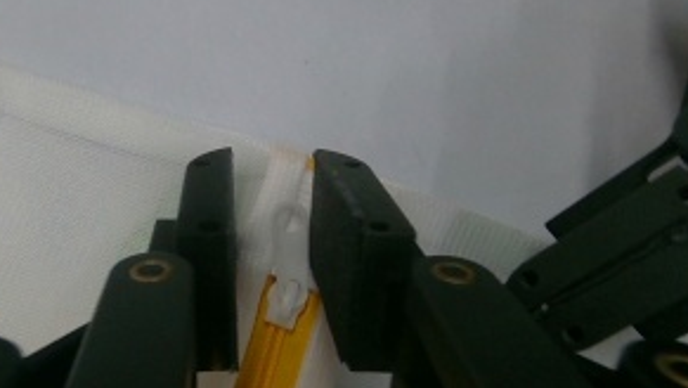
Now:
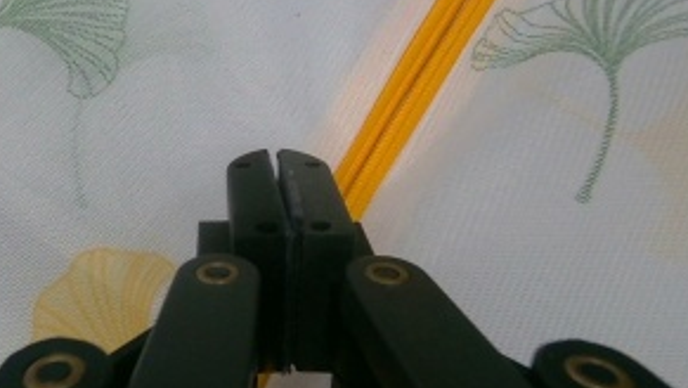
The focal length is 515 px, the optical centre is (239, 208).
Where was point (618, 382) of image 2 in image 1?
on the gripper
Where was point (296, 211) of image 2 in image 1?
on the gripper
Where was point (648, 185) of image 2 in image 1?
out of view
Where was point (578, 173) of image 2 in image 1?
out of view
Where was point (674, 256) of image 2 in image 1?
out of view
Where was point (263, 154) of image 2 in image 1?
on the gripper
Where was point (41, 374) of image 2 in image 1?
on the gripper
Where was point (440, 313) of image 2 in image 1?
on the gripper
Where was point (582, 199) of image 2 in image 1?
out of view
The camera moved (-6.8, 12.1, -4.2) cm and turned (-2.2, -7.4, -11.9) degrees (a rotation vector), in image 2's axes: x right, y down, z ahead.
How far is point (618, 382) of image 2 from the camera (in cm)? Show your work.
Same point in image 1: it moves with the camera, so can't triangulate
Depth ≈ 5.6 cm
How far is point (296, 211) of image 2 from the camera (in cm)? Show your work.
Same point in image 1: it moves with the camera, so can't triangulate
Depth ≈ 8.2 cm
